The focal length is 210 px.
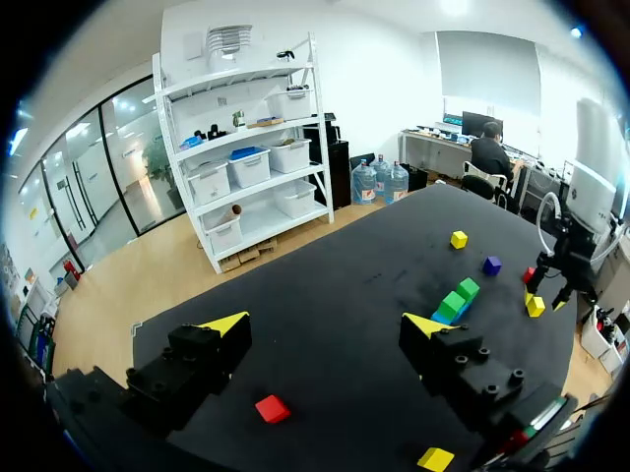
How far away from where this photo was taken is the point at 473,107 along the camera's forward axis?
6.607 ft

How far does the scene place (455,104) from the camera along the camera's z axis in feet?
7.466

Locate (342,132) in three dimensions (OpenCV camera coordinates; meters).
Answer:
(0.210, -1.293, 2.233)

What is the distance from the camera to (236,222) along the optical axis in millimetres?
1411

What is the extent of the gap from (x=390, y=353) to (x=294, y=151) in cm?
148.4

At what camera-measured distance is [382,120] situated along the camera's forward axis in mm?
2399

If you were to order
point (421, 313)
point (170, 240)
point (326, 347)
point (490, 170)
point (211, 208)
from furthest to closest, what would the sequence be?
point (170, 240), point (490, 170), point (211, 208), point (421, 313), point (326, 347)

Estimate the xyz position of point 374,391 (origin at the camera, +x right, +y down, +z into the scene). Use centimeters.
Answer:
(6.8, 20.6, 22.1)

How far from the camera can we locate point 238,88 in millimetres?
1277

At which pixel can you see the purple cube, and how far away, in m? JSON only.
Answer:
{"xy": [491, 265], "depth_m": 0.340}

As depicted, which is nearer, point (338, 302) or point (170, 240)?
point (338, 302)

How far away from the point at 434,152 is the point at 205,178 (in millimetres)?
3198

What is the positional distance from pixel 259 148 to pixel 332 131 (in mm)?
740

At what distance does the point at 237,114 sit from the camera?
3.823ft

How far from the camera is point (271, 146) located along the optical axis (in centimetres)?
155.4

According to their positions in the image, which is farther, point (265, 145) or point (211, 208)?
point (265, 145)

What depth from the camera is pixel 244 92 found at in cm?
132.5

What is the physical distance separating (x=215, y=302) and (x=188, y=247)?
6.244 feet
